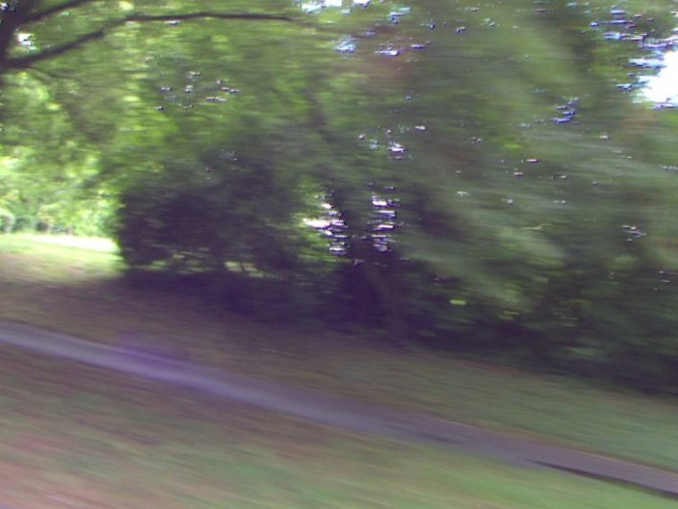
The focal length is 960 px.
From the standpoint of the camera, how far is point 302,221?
17.3m

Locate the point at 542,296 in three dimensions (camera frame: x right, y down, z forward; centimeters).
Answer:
(351, 69, 1740)

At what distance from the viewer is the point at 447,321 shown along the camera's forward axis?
1474 cm

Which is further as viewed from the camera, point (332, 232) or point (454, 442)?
point (332, 232)

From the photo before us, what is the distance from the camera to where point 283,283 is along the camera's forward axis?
1706cm

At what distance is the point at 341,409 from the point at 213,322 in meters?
5.92

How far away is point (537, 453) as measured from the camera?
9255 mm

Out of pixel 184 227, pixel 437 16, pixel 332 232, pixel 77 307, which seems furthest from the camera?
pixel 332 232

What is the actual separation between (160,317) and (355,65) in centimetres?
567

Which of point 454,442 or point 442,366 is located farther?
point 442,366

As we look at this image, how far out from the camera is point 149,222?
16844 mm

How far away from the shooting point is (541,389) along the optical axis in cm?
1299

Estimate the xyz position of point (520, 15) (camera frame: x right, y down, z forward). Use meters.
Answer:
(0.82, -1.06, 4.50)

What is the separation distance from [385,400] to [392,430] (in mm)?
2284

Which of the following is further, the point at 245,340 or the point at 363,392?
the point at 245,340

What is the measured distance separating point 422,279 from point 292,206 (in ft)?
8.86

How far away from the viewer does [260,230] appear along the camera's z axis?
1624cm

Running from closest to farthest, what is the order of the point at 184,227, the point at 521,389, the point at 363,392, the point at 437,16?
the point at 437,16 < the point at 363,392 < the point at 521,389 < the point at 184,227

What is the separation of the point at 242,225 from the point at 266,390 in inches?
240

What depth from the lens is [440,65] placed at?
6.91 metres

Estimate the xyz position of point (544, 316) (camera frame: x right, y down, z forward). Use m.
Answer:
(3.01, 0.88, 14.74)

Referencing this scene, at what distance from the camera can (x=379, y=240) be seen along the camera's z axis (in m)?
17.0

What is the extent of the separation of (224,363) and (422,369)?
284 centimetres
